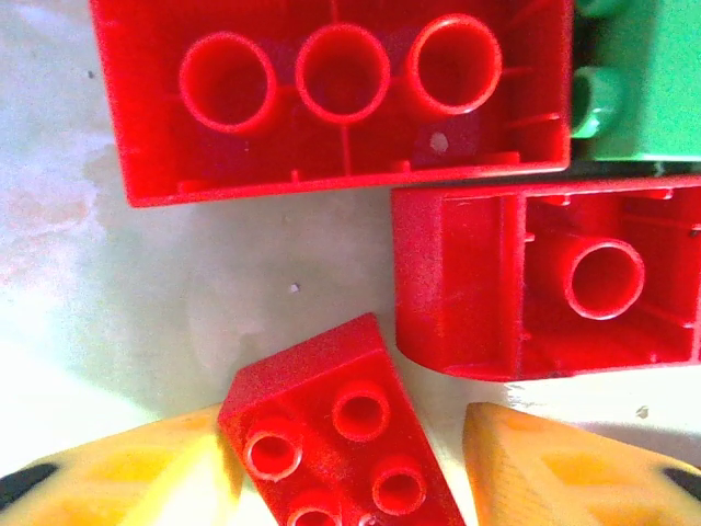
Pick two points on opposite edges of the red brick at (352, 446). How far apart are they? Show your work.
True size ≈ 3.1 cm
Opposite edges: (258, 488), (416, 419)
Size in pixels = √((416 - 258)² + (488 - 419)²) = 172 px
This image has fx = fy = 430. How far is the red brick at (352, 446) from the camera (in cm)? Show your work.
Depth = focal length × true size / size in pixels = 430 × 3.1 / 172 = 7.8 cm
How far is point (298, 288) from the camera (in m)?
0.088
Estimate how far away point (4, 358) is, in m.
0.088
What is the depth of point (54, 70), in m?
0.077
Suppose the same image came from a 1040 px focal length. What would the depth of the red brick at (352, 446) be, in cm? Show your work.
Depth = focal length × true size / size in pixels = 1040 × 3.1 / 172 = 18.7 cm
